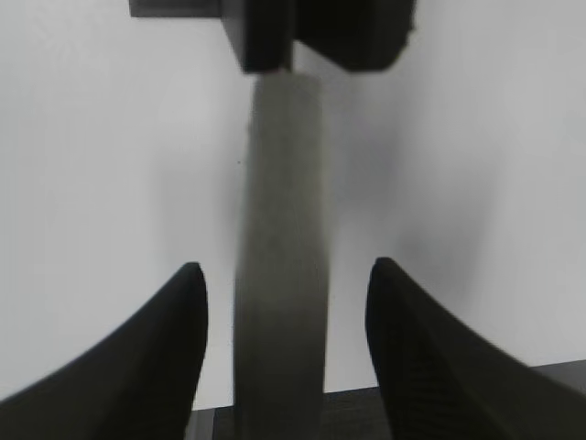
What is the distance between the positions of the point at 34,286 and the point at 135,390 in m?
0.153

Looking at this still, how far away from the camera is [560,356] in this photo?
0.278 metres

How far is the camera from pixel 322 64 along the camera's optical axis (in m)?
0.172

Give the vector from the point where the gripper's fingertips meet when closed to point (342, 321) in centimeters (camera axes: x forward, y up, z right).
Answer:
(11.2, -3.6, 2.6)

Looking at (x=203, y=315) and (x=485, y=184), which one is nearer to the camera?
(x=203, y=315)

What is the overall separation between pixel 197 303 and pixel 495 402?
6.6 centimetres

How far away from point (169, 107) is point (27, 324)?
0.118 m

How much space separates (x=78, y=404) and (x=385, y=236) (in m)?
0.168

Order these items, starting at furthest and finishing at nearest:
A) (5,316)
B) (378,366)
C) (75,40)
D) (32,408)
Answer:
(5,316) > (75,40) > (378,366) > (32,408)

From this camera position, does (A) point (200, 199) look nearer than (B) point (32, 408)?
No

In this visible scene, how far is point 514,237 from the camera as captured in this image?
8.94 inches

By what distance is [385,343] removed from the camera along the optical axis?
0.343 ft

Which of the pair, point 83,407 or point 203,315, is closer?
point 83,407

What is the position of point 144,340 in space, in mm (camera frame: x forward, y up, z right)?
(81, -25, -27)

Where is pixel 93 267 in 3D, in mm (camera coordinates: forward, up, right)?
(194, -27, -86)

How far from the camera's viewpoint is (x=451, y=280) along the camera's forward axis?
9.17 inches

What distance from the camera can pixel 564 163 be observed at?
211mm

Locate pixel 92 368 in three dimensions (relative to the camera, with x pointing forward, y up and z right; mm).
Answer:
(72, -26, -32)

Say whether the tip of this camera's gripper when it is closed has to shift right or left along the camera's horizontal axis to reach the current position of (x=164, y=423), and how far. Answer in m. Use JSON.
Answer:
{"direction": "left", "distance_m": 0.023}

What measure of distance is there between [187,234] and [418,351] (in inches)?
5.17

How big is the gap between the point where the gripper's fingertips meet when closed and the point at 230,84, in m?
0.088

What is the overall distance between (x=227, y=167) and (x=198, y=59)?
0.142ft

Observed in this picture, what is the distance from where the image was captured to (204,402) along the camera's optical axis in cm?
24.2

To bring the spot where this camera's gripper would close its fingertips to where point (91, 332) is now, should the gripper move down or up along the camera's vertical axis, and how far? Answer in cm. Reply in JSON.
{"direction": "down", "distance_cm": 3.4}

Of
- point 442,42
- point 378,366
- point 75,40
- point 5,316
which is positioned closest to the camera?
point 378,366

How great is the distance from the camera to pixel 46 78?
15.8 cm

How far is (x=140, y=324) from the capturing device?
0.086 metres
